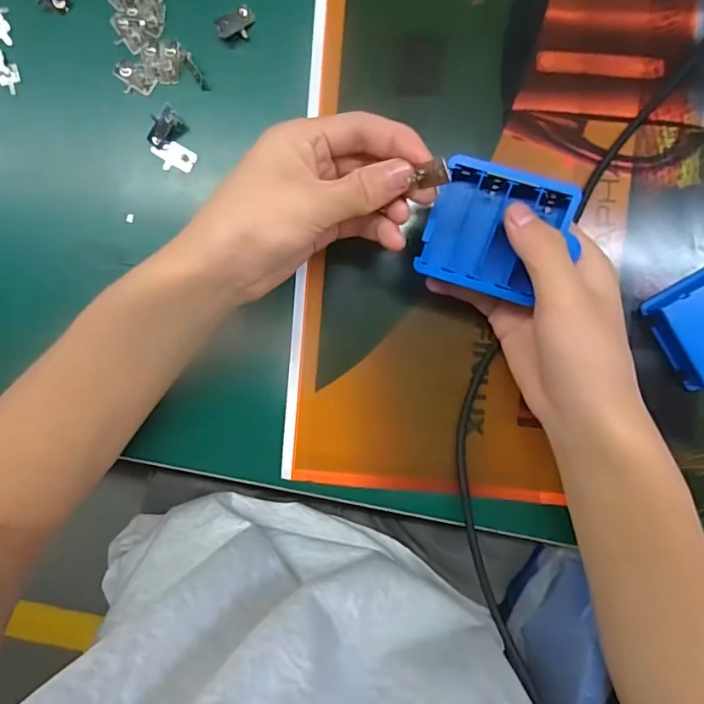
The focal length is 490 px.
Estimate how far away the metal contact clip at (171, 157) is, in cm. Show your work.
Edge pixels: (150, 147), (191, 171)
Real span ≈ 3.2 cm
Span in the image = √((191 - 150)² + (171 - 147)²) = 48 px
Distance = focal length × real span / span in the image = 490 × 3.2 / 48 = 32.7 cm
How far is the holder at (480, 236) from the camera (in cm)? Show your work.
Edge pixels: (430, 207), (580, 254)
Real span ≈ 8.5 cm
Span in the image = √((580 - 430)² + (254 - 207)²) = 157 px
Distance = focal length × real span / span in the image = 490 × 8.5 / 157 = 26.5 cm
